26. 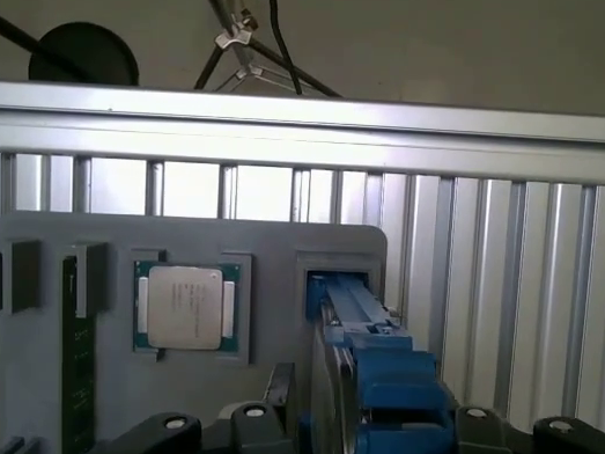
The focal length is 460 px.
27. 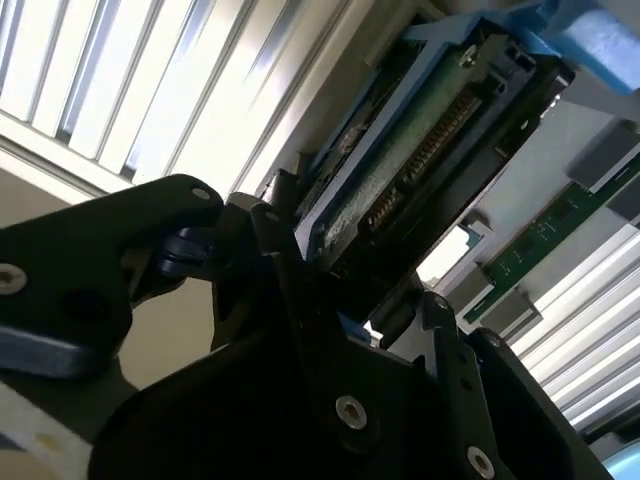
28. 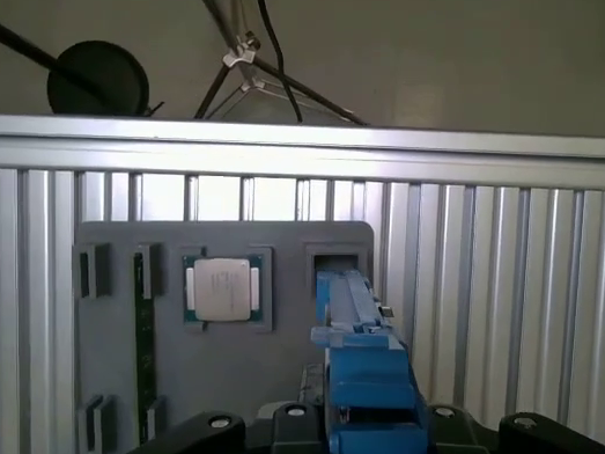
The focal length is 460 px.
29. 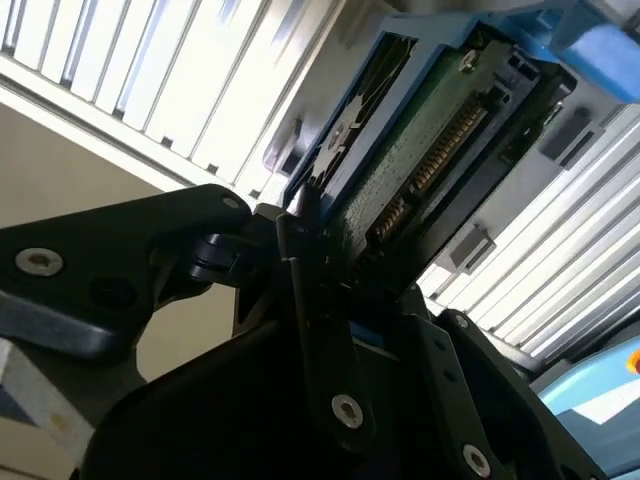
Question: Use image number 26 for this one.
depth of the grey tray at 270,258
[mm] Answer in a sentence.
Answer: The depth is 244 mm.

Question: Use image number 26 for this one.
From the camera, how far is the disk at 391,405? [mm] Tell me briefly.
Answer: Estimated at 114 mm.

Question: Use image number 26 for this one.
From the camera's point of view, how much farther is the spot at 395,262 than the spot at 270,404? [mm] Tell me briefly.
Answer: Roughly 125 mm.

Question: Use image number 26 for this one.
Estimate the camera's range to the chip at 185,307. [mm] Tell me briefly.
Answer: Somewhere near 231 mm.

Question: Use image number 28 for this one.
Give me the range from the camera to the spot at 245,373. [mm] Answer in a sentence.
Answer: The camera is 321 mm from the spot at 245,373.

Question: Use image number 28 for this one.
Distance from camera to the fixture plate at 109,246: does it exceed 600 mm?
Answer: no

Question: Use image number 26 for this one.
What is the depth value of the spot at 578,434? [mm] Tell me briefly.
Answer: Approximately 105 mm.

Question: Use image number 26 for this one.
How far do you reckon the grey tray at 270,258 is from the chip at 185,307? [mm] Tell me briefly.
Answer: About 50 mm apart.

